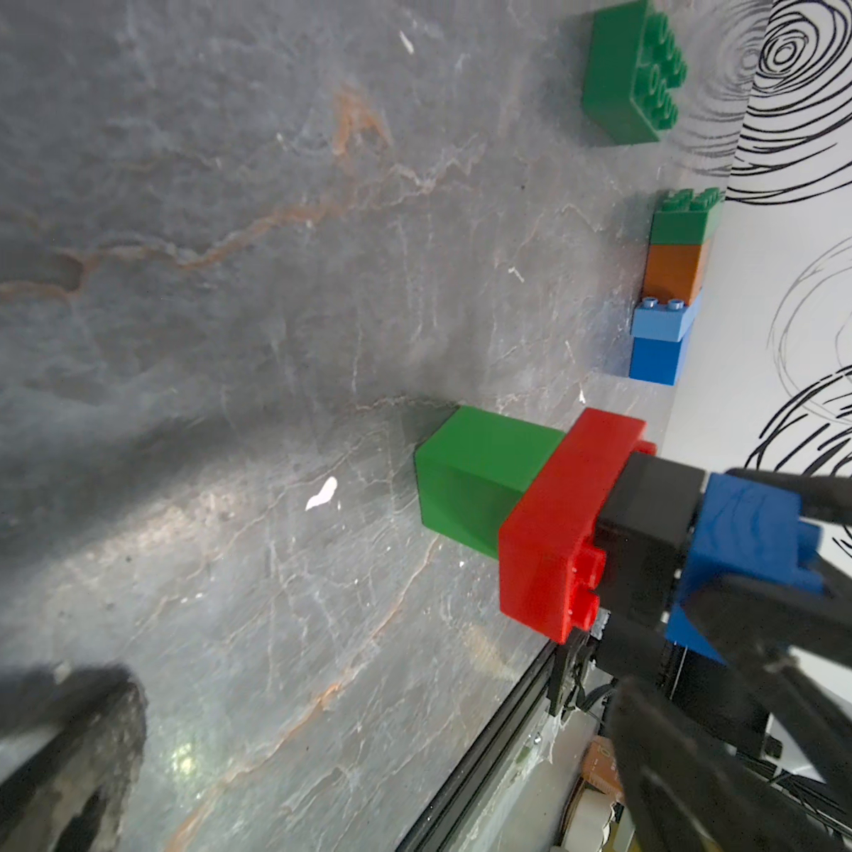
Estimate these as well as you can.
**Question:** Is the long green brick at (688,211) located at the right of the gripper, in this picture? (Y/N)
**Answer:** Y

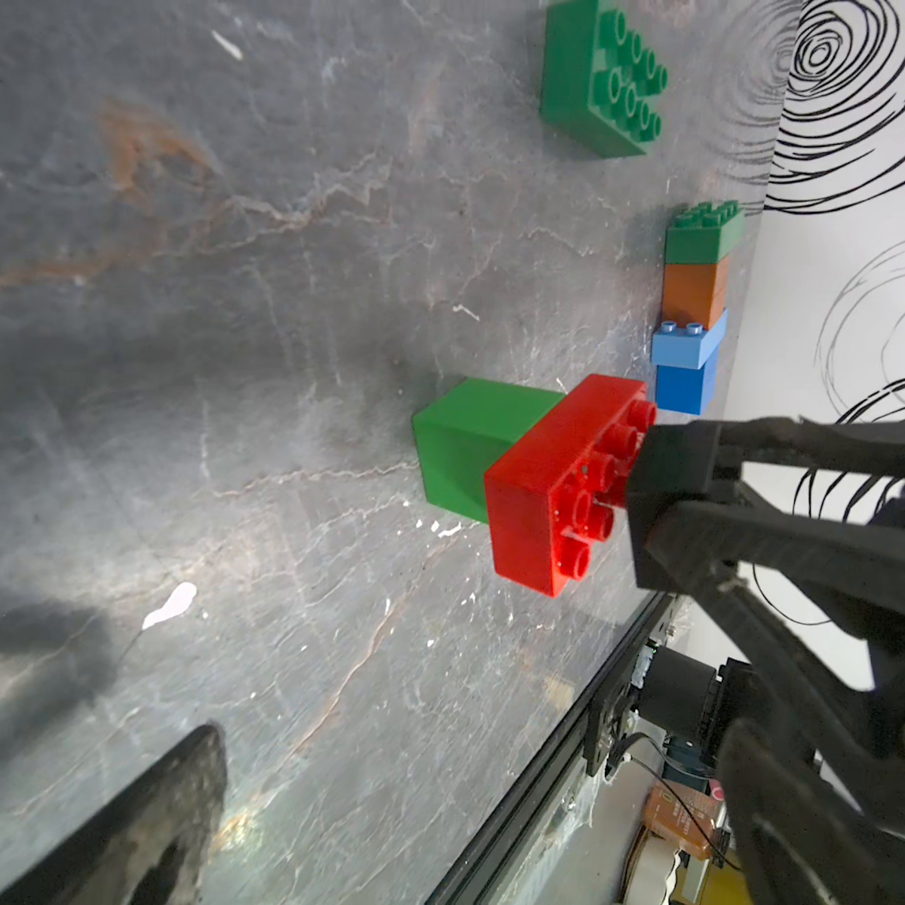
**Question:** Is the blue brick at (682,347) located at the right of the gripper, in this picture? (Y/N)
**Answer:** Y

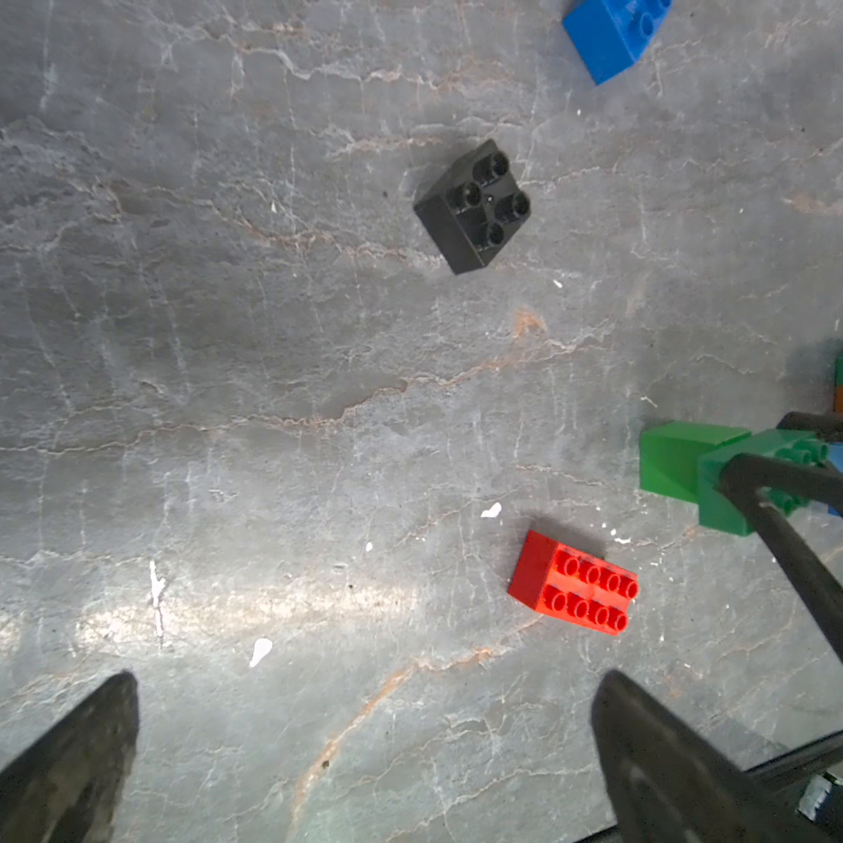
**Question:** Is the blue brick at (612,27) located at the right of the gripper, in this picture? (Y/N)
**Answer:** Y

